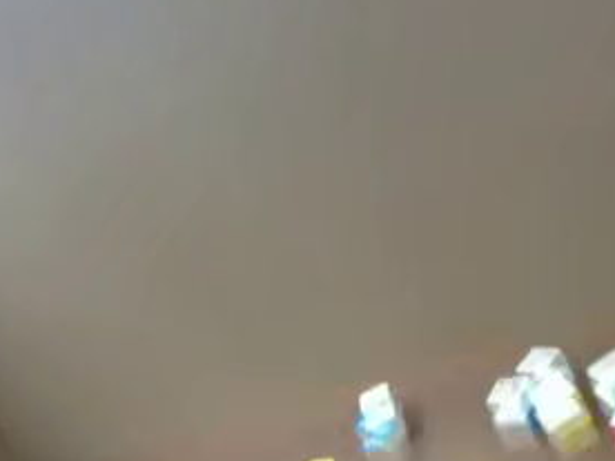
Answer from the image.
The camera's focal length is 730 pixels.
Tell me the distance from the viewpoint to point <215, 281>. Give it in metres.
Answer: 0.803 metres.
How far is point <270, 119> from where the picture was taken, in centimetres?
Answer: 68.2 centimetres.
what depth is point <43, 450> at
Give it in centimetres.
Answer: 107.4 centimetres.
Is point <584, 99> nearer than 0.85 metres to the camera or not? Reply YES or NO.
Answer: YES.
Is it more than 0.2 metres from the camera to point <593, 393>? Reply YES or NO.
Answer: YES.
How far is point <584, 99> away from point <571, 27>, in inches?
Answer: 2.2 inches.
